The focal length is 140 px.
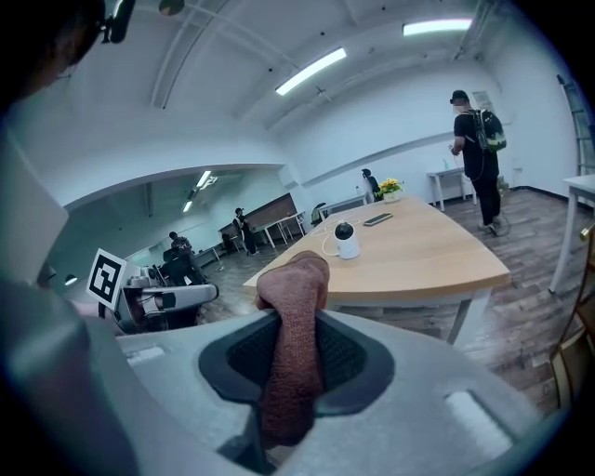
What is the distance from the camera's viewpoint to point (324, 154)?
306.2cm

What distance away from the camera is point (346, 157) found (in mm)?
2868

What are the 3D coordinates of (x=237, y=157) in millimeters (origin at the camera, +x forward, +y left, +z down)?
(2336, 1179, -1571)

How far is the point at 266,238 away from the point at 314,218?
2212mm

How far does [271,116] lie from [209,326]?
160.70 inches

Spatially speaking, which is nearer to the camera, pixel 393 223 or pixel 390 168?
pixel 393 223

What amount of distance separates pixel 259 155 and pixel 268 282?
338.0cm

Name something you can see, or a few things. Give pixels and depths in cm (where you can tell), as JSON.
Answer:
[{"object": "cloth", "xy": [293, 345], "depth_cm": 8.1}, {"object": "person", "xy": [479, 159]}]

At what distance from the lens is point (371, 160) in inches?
104.98

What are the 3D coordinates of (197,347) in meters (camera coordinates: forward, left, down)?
(0.042, 0.042, 0.044)

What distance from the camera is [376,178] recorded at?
9.113 ft

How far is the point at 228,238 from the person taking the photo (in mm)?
5472

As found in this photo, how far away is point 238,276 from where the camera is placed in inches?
118.96

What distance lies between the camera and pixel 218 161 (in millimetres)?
2043

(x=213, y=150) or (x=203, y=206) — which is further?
(x=203, y=206)

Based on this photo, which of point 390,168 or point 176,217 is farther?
point 176,217

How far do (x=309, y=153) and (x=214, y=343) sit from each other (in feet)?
12.73

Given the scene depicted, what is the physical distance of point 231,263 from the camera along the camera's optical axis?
4.50 meters
